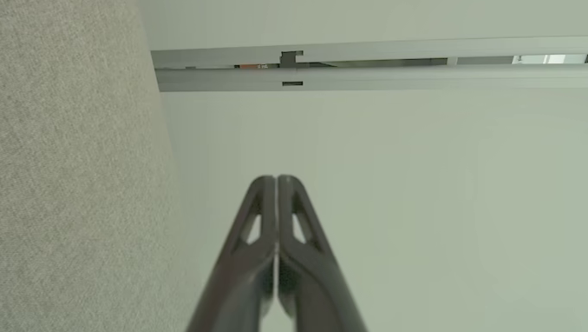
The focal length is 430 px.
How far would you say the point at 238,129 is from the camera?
77.0 centimetres

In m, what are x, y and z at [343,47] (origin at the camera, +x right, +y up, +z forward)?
(0.081, 0.189, 0.678)

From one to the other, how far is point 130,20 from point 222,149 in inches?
18.35

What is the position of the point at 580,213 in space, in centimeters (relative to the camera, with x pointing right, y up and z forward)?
(53.8, -8.9, 81.7)

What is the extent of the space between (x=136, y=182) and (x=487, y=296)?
888 millimetres

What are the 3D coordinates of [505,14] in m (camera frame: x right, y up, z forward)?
(0.308, 0.221, 0.631)

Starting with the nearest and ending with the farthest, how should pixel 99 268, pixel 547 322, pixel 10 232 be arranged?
pixel 10 232 → pixel 99 268 → pixel 547 322

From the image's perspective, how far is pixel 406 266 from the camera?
0.930 metres

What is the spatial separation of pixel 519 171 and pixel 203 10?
2.015 feet

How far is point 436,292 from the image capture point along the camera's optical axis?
96.7 cm

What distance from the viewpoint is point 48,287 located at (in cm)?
21.7

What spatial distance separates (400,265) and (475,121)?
36.1 centimetres

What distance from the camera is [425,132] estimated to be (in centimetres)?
75.3

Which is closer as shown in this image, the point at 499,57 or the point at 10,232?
the point at 10,232

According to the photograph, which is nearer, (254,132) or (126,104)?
(126,104)

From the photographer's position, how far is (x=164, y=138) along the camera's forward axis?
412 millimetres

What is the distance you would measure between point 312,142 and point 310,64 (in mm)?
144

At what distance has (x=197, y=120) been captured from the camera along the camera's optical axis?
30.03 inches

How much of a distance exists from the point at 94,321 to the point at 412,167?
2.105 feet

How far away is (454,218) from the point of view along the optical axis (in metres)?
0.850

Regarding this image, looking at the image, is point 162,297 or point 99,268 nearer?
point 99,268

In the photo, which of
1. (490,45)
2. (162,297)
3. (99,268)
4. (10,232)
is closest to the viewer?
(10,232)

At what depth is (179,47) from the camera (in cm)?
68.3
